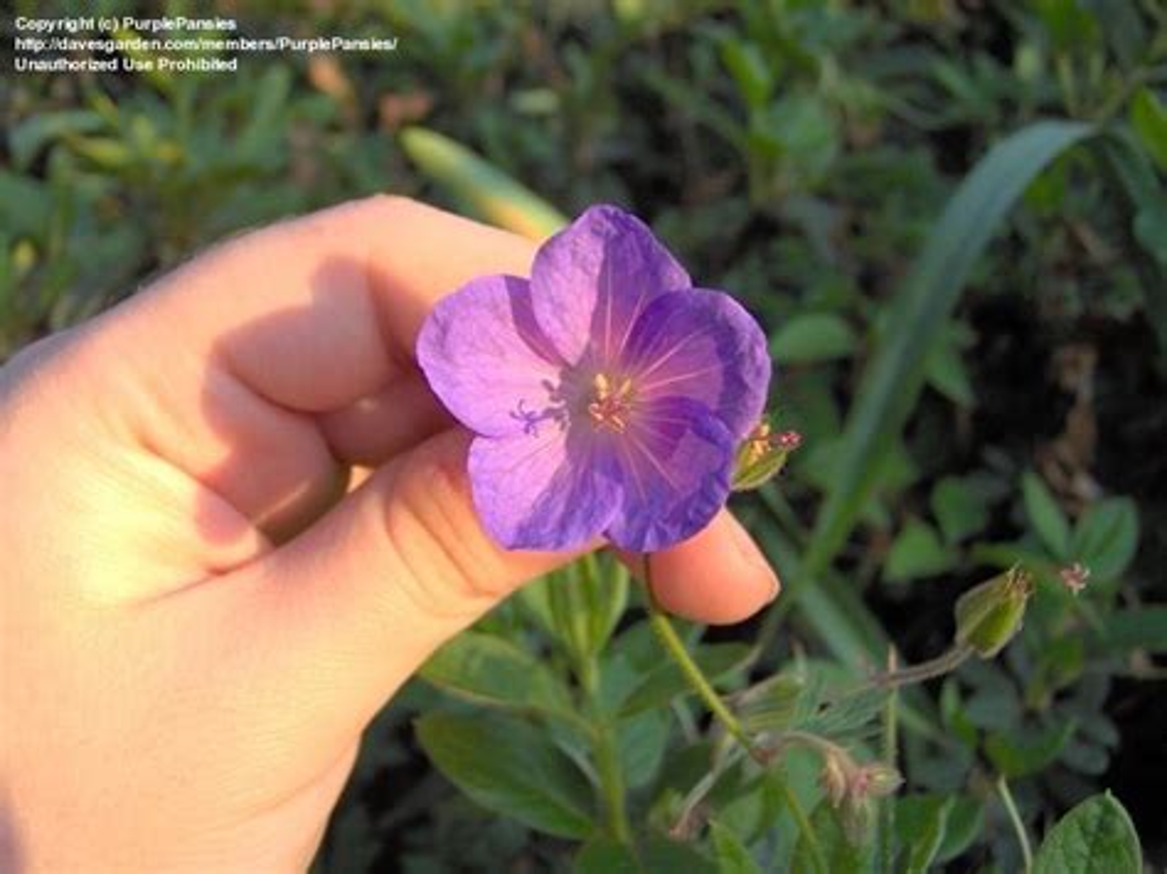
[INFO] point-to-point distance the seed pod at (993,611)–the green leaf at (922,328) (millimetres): 82
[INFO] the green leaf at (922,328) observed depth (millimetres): 345
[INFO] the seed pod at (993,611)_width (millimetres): 8
